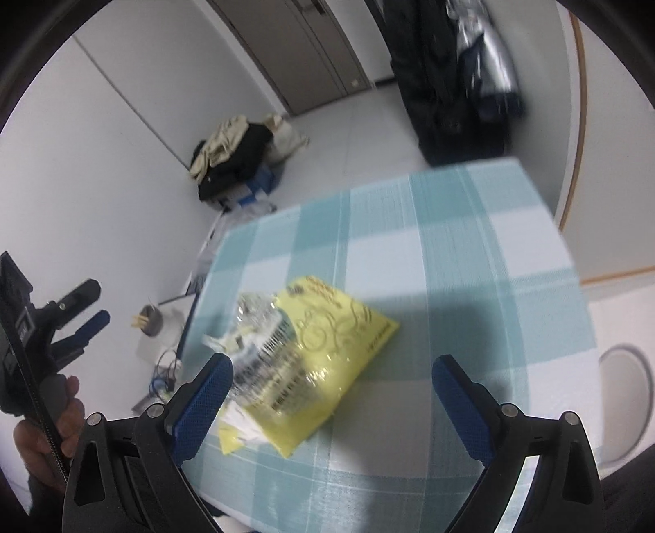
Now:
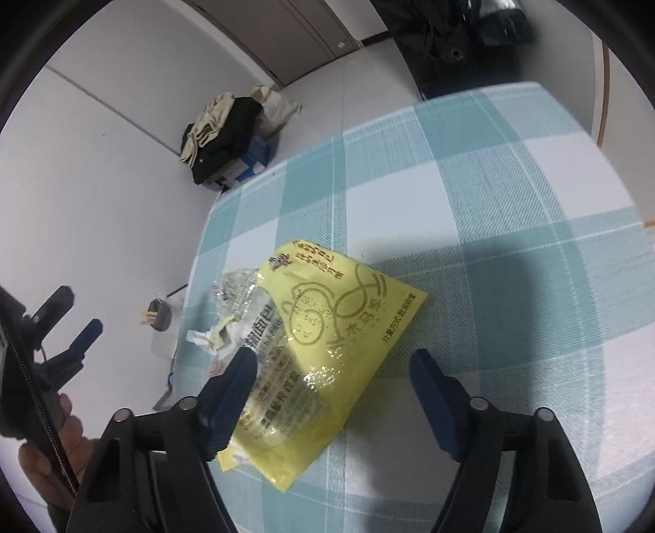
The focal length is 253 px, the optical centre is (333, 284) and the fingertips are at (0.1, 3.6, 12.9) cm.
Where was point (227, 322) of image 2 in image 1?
[245, 331]
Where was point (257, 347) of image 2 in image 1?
[273, 350]
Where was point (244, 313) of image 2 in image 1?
[261, 325]
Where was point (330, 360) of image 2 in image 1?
[329, 363]
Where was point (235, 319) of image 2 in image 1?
[254, 329]
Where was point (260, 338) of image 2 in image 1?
[276, 344]
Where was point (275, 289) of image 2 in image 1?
[291, 310]
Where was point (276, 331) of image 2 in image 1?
[290, 340]
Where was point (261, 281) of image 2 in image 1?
[279, 303]
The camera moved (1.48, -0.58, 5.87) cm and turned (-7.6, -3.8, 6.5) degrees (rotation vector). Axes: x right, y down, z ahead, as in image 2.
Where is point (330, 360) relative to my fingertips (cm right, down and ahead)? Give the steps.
Same point in image 1: (329, 363)
Lens distortion: small
With the camera's turn undone = (329, 363) rotated by (7.6, 3.8, -6.5) degrees = (352, 327)
Parallax in y = 327 - 360 = -33 px
Pixels from centre = 327 - 284 = 43 px
Depth = (focal length * move down - pixels from centre * move ahead) / parallax = (253 * (-0.58) - 43 * 5.87) / (-33) = (-146.74 - 252.41) / (-33) = -399.15 / (-33) = 12.1 cm
Right of the camera = (x - centre x) * depth / focal length = (330 - 333) * 12.1 / 253 = -0.1 cm
Down from the camera = (y - centre y) * depth / focal length = (360 - 284) * 12.1 / 253 = 3.6 cm
From the fingertips = (right, down, depth) - fingertips = (-0.1, 3.6, 12.1) - (0.1, 3.6, 12.9) = (-0.2, 0.0, -0.8) cm
Between the fingers? yes
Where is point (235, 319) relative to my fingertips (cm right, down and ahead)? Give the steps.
Same point in image 1: (254, 329)
Lens distortion: small
With the camera's turn undone = (254, 329) rotated by (7.6, 3.8, -6.5) degrees = (277, 302)
Parallax in x = 277 - 235 = 42 px
Pixels from centre = 277 - 333 = -56 px
Depth = (focal length * move right - pixels from centre * move ahead) / parallax = (253 * 1.48 - (-56) * 5.87) / 42 = (374.44 - (-328.72)) / 42 = 703.16 / 42 = 16.7 cm
Right of the camera ≈ -6.9 cm
Down from the camera ≈ 2.4 cm
From the fingertips = (right, down, depth) - fingertips = (-6.9, 2.4, 16.7) - (0.1, 3.6, 12.9) = (-7.0, -1.2, 3.8) cm
Between the fingers? no
